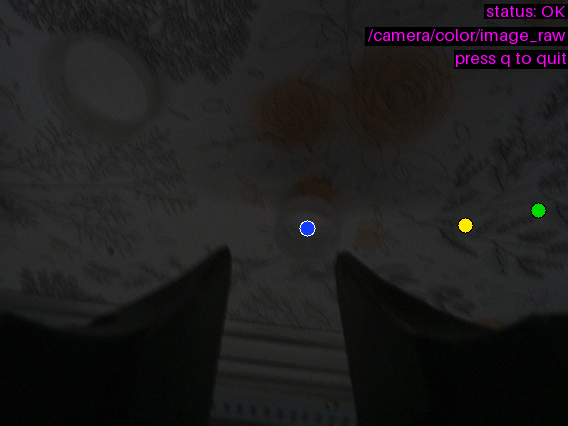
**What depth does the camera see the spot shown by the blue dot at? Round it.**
7 inches

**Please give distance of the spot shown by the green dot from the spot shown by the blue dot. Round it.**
4 inches

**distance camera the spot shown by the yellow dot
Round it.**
7 inches

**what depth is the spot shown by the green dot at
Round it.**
6 inches

